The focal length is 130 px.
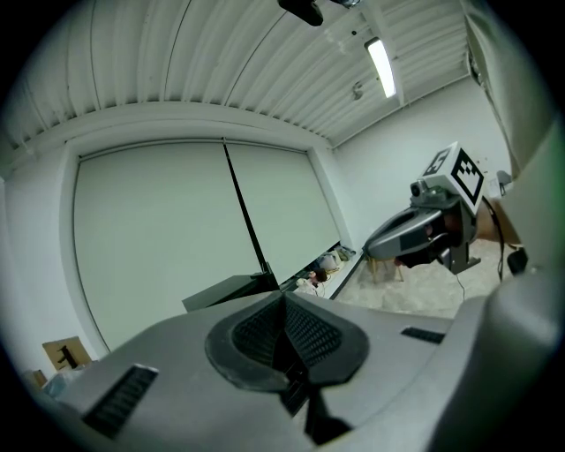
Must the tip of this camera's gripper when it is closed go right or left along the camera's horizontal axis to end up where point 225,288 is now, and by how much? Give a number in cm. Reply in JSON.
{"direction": "left", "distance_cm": 30.2}

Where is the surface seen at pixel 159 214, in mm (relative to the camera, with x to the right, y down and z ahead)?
(-1104, -100, 951)

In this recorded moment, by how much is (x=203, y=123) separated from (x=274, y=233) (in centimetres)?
158.3

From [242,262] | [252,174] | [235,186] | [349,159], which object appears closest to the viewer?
[242,262]

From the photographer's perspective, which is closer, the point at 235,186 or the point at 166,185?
the point at 166,185

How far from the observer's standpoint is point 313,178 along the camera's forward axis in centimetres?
254.2

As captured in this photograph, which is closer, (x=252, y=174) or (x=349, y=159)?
(x=252, y=174)

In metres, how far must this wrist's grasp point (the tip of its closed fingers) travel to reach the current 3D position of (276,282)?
0.58

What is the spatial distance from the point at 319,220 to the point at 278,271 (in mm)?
1201

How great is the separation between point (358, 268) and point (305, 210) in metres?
1.59

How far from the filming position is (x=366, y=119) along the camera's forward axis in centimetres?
226.1

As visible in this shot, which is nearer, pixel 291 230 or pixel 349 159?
pixel 291 230

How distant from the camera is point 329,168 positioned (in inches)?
104.96

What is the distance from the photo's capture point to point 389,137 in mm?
2158

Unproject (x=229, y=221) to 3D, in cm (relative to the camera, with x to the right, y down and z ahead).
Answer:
(-56.5, -5.3, 137.3)

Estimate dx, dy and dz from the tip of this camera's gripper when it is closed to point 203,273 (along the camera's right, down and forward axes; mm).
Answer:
(-730, 383, 981)

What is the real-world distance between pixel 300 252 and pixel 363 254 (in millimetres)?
1757

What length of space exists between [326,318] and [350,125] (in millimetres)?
3859

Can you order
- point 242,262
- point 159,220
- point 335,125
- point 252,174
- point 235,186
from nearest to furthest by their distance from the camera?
point 159,220 → point 242,262 → point 235,186 → point 252,174 → point 335,125

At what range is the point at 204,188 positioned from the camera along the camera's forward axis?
1.27 metres

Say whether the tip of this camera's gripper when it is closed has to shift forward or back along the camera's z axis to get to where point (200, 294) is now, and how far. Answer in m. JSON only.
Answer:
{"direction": "forward", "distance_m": 0.534}

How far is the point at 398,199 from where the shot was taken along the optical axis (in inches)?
93.31

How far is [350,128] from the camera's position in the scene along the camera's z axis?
101.33 inches

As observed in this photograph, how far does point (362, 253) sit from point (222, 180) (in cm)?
296.1

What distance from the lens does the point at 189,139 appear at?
121.4 centimetres

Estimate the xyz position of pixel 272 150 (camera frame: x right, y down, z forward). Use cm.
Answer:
(-15.6, -125.7, 203.5)

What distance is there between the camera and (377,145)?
2394mm
